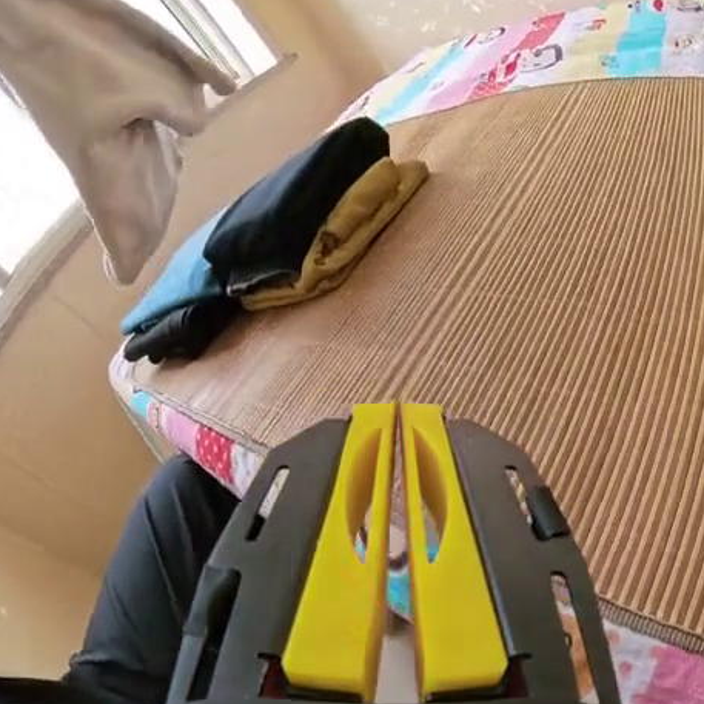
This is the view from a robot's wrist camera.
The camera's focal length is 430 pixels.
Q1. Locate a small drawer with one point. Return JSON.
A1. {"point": null}

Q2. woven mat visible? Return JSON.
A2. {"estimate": true}

